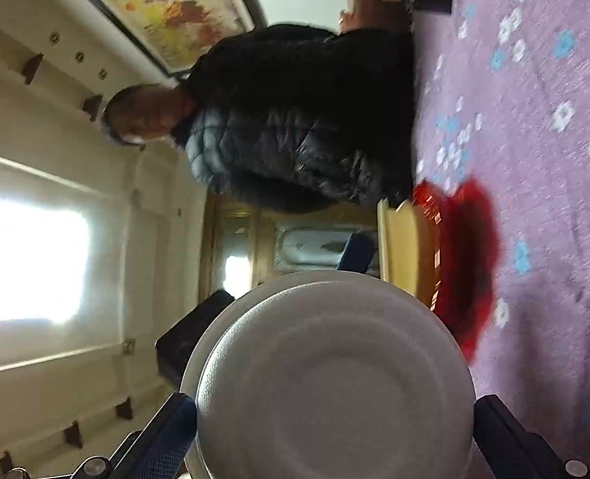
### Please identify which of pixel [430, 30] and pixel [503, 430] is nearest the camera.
Pixel [503, 430] is in front.

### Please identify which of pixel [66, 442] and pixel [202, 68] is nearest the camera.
Pixel [202, 68] is in front.

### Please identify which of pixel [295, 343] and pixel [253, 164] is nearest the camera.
Pixel [295, 343] is in front.

